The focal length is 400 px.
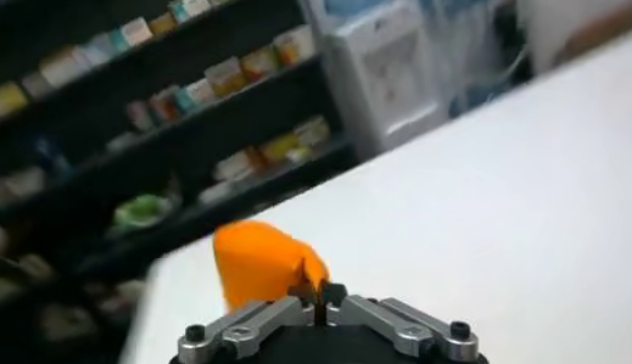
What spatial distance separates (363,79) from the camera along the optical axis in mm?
1539

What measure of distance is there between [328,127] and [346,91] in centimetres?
20.3

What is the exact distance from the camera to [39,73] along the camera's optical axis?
148.2 centimetres

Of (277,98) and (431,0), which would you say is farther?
(277,98)

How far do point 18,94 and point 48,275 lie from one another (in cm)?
77.9

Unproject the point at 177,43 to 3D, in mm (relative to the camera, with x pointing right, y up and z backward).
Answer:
(-595, 591, -1691)

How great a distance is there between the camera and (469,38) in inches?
77.23

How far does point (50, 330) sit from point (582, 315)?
2214mm

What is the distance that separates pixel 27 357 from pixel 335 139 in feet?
6.177

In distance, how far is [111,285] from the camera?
182.6 centimetres

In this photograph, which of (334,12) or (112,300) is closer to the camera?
(334,12)

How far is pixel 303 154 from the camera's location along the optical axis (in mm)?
1722

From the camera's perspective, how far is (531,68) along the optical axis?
5.829 feet

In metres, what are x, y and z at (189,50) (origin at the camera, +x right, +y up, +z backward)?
(-0.550, 0.567, -1.713)

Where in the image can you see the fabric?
(264,261)

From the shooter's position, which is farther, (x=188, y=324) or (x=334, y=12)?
(x=334, y=12)

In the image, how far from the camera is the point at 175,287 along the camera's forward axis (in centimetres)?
61.0

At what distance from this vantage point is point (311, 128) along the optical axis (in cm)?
183.0
